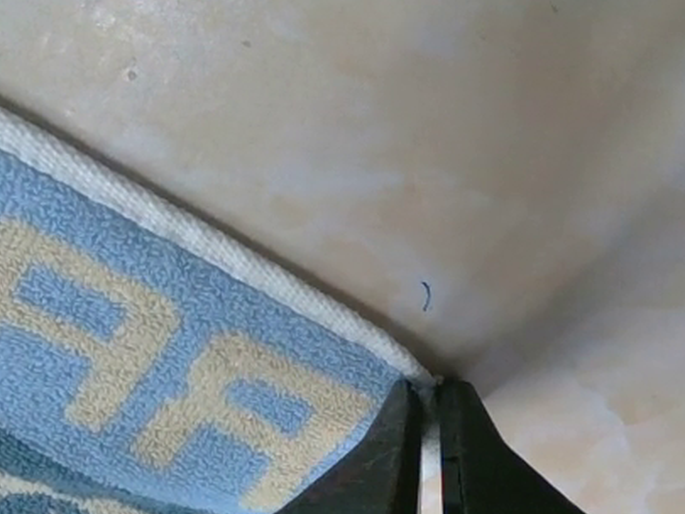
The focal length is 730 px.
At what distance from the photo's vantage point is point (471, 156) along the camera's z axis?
119 mm

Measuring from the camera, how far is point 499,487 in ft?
0.282

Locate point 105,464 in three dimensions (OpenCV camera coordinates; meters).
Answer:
(-0.050, 0.044, 0.163)

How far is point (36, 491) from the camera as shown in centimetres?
16.9

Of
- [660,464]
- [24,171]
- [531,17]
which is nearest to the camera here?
[531,17]

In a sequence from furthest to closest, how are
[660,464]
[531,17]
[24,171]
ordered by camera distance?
[660,464] → [24,171] → [531,17]

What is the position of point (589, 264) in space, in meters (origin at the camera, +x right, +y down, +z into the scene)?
(0.045, 0.001, 0.127)

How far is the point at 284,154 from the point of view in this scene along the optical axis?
12.4cm

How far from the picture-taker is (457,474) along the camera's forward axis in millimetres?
95

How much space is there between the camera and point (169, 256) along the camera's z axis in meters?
0.135

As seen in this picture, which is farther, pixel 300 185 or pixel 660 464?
pixel 660 464

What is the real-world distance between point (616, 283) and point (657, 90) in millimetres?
37

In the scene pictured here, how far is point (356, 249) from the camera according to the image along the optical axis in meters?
0.132

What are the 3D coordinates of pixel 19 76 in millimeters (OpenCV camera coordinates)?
(-49, -28, 123)

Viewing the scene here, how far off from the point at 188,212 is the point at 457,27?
0.056 metres

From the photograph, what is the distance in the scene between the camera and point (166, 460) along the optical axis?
0.161 metres

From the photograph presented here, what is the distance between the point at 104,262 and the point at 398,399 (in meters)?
0.057

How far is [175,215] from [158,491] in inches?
2.73

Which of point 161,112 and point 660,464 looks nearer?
point 161,112

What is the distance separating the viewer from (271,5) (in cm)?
11.1

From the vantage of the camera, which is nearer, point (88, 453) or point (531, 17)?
point (531, 17)

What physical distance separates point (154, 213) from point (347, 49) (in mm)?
44

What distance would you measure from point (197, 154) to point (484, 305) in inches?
2.24
